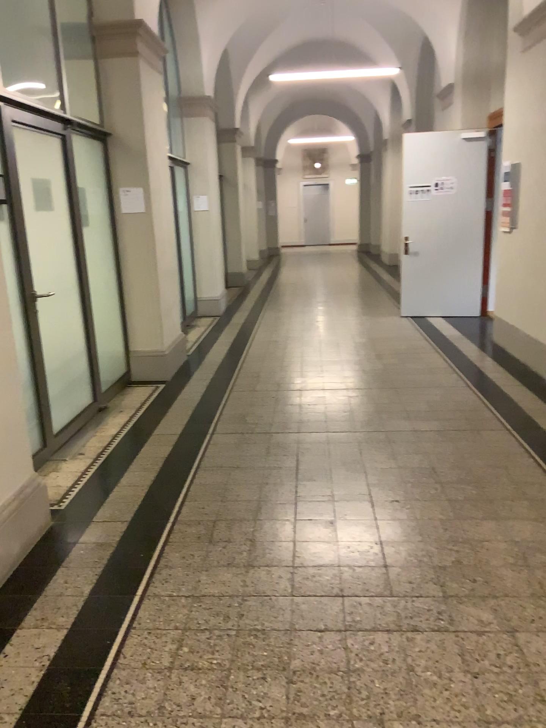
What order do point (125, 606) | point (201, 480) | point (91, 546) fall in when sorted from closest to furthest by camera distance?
point (125, 606) < point (91, 546) < point (201, 480)

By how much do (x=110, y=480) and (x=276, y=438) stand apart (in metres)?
1.13

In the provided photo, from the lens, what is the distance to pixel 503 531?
2.82 metres

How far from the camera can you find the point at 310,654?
2104 mm

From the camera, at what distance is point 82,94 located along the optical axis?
15.0ft

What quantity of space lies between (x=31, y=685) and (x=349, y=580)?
1.24m

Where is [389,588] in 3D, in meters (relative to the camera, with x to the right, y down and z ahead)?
(0.48, 0.94, 2.44)

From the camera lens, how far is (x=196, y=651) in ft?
6.99

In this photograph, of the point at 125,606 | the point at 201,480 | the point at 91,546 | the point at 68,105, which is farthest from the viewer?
the point at 68,105

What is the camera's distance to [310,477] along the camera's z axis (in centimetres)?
347

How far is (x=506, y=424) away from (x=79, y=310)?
10.4 ft

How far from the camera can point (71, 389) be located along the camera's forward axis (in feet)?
14.2

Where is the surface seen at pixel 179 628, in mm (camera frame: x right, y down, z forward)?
(-346, 1017, 2250)

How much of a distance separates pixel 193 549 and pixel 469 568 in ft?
4.00

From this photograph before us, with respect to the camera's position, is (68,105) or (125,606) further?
(68,105)

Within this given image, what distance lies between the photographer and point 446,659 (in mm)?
2049

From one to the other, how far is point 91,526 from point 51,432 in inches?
44.8

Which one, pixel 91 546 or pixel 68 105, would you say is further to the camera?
pixel 68 105

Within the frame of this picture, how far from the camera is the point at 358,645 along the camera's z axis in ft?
7.00

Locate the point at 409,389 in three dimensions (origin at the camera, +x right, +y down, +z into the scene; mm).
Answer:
(1128, 275, 4938)

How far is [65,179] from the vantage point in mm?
4227

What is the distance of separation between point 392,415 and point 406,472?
0.95 metres

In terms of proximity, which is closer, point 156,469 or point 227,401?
point 156,469
